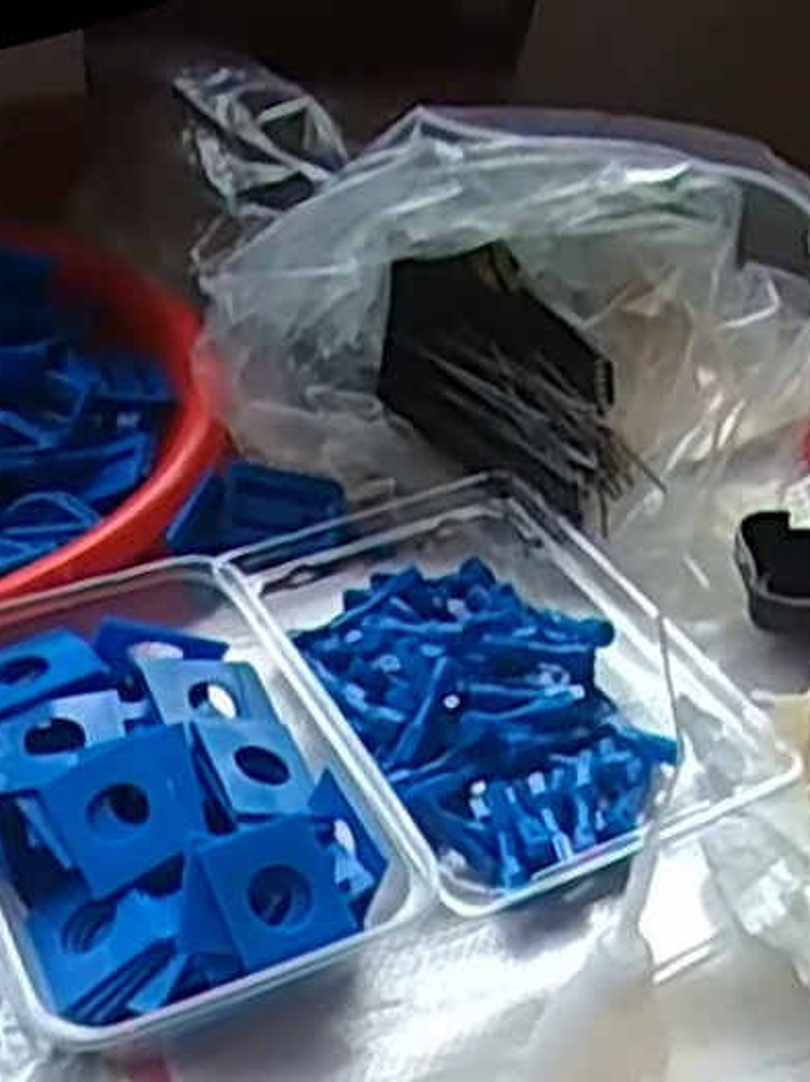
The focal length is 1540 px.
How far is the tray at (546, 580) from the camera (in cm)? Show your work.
Opposite edges: (227, 555), (798, 775)
Real size ~ 20.1 cm
Size in the image = sqrt((798 - 227)**2 + (775 - 555)**2) = 612 px
Distance = focal length * real size / size in the image = 1540 * 20.1 / 612 = 50.6 cm
